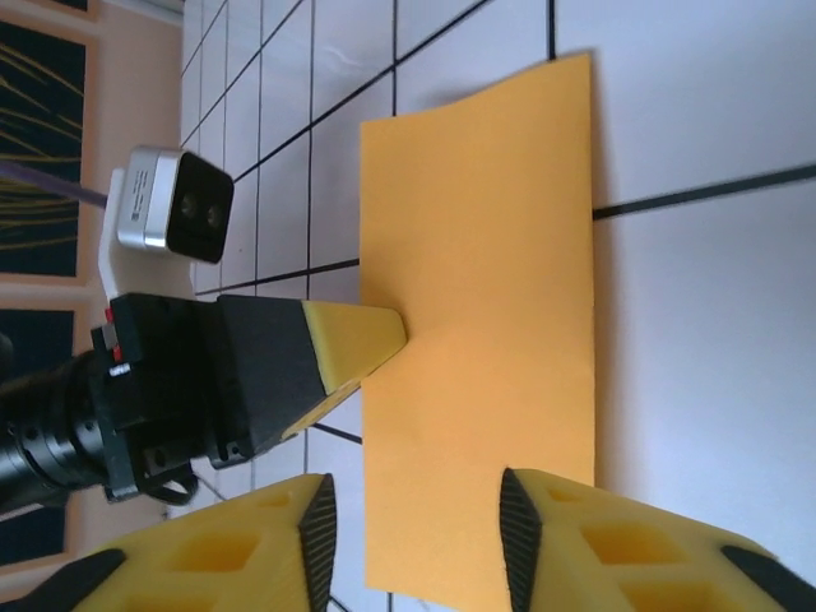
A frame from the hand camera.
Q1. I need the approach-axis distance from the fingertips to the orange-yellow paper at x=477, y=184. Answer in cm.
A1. 12.4 centimeters

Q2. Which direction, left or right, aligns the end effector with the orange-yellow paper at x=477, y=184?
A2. Right

